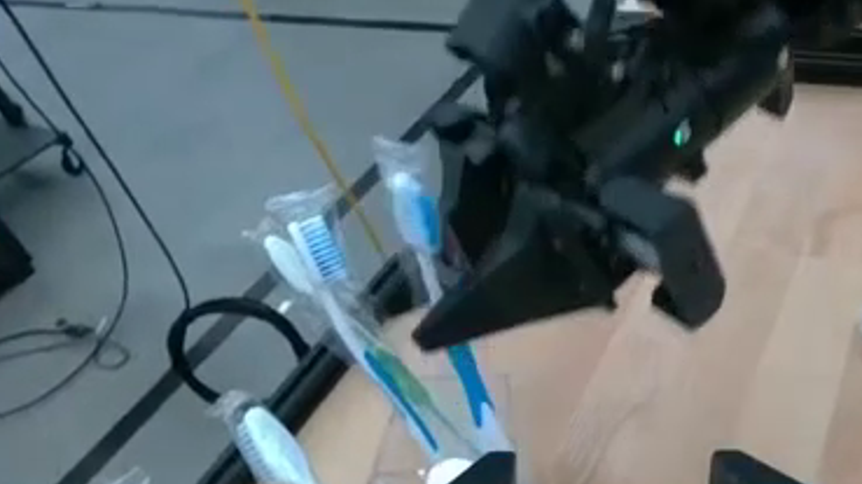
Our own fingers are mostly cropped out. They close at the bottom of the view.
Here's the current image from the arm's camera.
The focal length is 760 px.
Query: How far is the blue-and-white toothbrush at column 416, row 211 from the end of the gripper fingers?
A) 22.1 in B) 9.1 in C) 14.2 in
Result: B)
